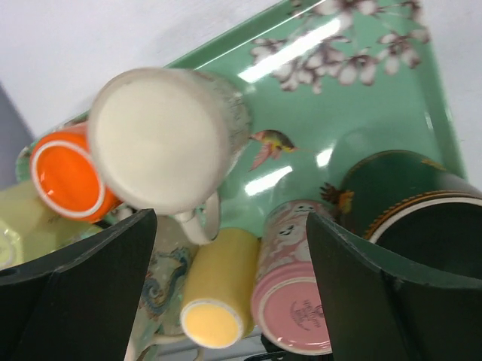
If this photo were printed on thin paper and viewed through the back against a light, would the cream handle at pixel [201, 236] appear to the left or right of the pink mug at pixel [287, 310]? Right
Were this image turned on its side clockwise, would the cream handle at pixel [201, 236] be shown below or above the pink mug at pixel [287, 310]? Above
